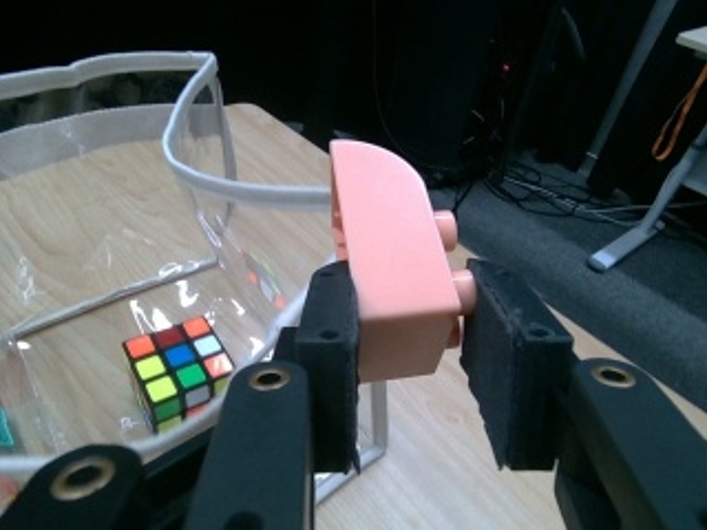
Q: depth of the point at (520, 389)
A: 73 mm
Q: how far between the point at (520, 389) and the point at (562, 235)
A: 1830 mm
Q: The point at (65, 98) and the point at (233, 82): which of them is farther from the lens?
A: the point at (233, 82)
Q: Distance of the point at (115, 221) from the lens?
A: 493 mm
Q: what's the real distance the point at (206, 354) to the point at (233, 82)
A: 1475 mm
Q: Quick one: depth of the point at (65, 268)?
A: 437 mm
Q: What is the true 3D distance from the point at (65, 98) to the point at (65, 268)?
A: 204 mm
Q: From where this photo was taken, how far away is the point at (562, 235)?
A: 1741 mm
